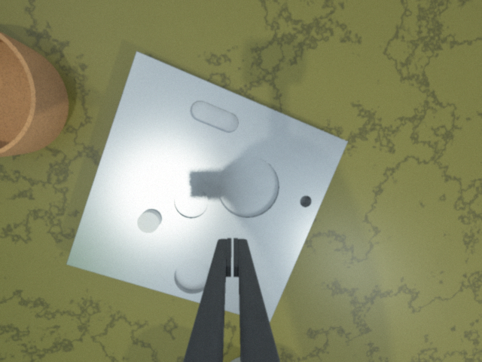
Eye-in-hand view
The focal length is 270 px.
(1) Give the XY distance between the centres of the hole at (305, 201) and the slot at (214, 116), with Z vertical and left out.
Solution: 4.3 in
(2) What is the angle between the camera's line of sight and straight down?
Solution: 11 deg
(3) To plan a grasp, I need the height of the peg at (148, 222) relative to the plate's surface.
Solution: 0.3 in
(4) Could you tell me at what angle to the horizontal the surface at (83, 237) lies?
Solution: 0 deg
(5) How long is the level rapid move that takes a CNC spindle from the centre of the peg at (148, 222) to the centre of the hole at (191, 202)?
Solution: 1.5 in
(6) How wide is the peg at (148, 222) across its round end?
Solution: 0.7 in
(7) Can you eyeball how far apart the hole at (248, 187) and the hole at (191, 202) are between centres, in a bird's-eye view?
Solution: 2.0 in
